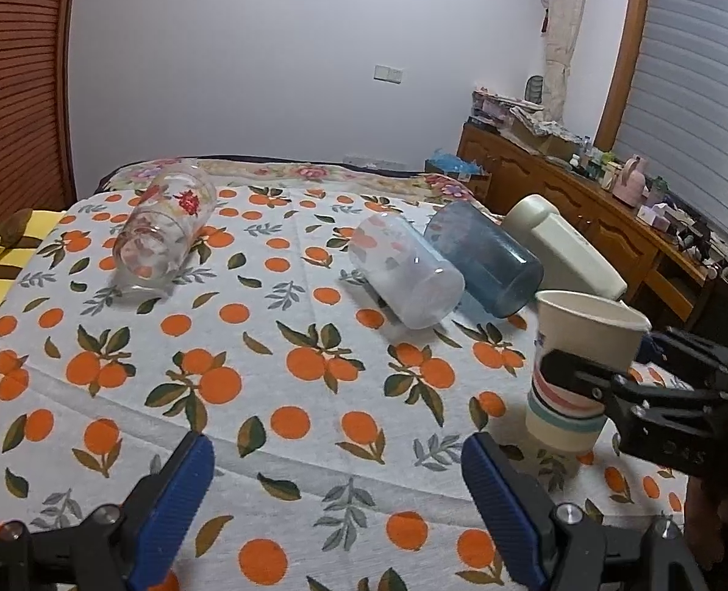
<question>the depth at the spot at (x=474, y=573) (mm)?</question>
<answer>134 mm</answer>
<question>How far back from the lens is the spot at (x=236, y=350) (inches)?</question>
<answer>8.5 in</answer>
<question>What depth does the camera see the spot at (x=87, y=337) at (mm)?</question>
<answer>192 mm</answer>
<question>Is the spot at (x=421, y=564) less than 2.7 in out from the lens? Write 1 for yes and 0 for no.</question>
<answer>0</answer>
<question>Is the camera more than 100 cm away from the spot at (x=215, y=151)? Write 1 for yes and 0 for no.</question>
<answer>1</answer>
